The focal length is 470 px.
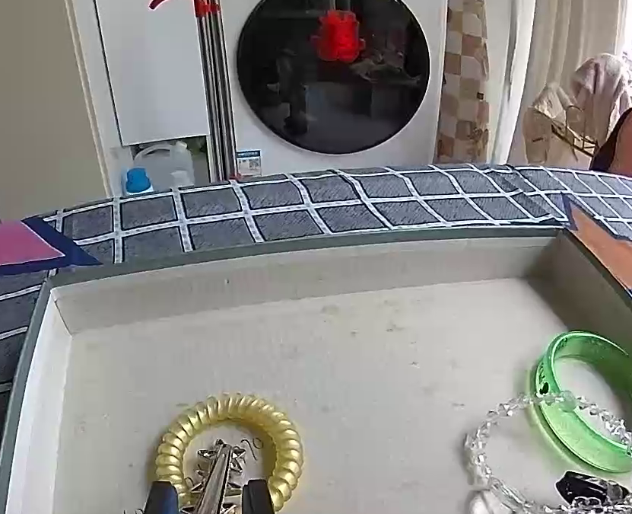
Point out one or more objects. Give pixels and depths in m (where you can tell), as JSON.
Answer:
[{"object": "yellow coil ring", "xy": [184, 433]}, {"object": "washing machine", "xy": [328, 60], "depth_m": 1.106}, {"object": "shallow white tray", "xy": [283, 311], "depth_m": 0.225}, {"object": "crystal bead bracelet", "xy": [484, 464]}, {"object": "silver hair clip", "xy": [207, 502], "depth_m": 0.133}, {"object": "green bangle", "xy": [587, 418]}]

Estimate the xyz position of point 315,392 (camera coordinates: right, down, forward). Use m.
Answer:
(0.000, 0.055, 0.186)

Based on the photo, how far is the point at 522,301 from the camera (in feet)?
0.83

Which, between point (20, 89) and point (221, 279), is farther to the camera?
point (20, 89)

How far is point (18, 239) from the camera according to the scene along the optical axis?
0.929 ft

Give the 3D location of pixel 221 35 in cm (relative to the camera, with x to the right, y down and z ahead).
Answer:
(-16.3, -46.4, 88.2)

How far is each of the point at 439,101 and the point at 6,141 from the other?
107.3cm

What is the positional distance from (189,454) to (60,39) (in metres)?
0.81

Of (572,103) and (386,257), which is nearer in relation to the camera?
(386,257)

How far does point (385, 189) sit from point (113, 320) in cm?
21.8

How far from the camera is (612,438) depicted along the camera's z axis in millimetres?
173

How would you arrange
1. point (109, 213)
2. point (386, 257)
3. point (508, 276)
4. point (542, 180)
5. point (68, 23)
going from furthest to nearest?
1. point (68, 23)
2. point (542, 180)
3. point (109, 213)
4. point (508, 276)
5. point (386, 257)

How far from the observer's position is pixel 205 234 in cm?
28.8

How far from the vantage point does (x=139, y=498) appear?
5.51 inches

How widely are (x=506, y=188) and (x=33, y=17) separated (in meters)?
0.78

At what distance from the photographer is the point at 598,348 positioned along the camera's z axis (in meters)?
0.21

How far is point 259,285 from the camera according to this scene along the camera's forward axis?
0.22 metres

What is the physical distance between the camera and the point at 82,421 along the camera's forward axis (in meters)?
0.17
